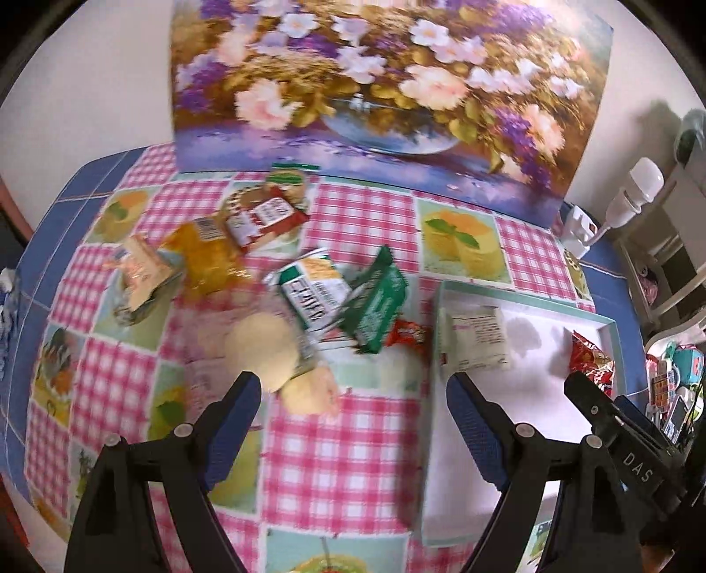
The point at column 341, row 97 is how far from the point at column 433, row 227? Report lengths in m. 0.196 meters
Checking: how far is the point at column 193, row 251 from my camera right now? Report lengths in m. 0.217 meters
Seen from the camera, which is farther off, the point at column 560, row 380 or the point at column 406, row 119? the point at column 406, row 119
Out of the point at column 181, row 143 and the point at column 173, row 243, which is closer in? the point at column 173, row 243
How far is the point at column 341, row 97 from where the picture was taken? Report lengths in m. 0.253 meters
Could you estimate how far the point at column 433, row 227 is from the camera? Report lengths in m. 0.311 meters
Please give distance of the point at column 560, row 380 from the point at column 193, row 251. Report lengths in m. 0.408 meters
